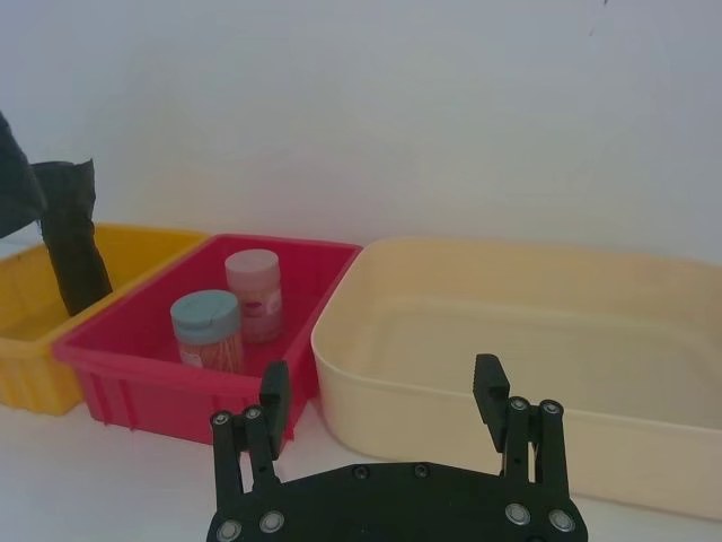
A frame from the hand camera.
At what distance from the camera does the spot at pixel (90, 23) appear? In m, please. Round it. Leave out the unit.
0.51
For this image, determine the depth of the spot at pixel (431, 16). In m, please. Round it. Leave out the unit.
0.43
distance the spot at pixel (509, 341) and the spot at pixel (589, 353)
In m, please. Round it. Leave out the unit.
0.07
Which is closest to the camera between the spot at pixel (612, 475) and the spot at pixel (589, 353)?
spot at pixel (612, 475)
Please verify whether the lens is less than 0.3 m from the spot at pixel (622, 87). Yes or no?
No
How far away does the spot at pixel (509, 341) sit from the point where this was shot? In m, please. Round it. Leave out the unit.
0.45
Less than 0.2 m between the lens and the spot at pixel (491, 494)? Yes or no?
Yes
How far apart are the spot at pixel (431, 16) and the spot at pixel (90, 23) in real space, point to point? In m, please. Round it. Leave out the unit.
0.40
